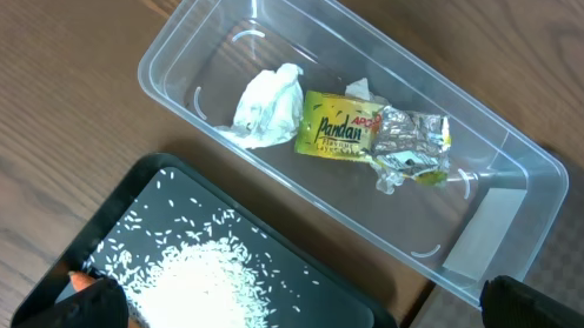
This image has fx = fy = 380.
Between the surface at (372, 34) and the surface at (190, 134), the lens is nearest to the surface at (372, 34).
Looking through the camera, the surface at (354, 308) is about 36.1 cm away.
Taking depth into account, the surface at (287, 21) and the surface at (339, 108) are 9.1 cm apart.
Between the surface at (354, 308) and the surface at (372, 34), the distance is 24.6 cm.
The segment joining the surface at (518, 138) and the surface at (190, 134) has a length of 27.8 cm.
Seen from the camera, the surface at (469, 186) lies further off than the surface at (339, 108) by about 5.5 cm.
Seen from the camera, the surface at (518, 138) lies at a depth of 29.2 cm.
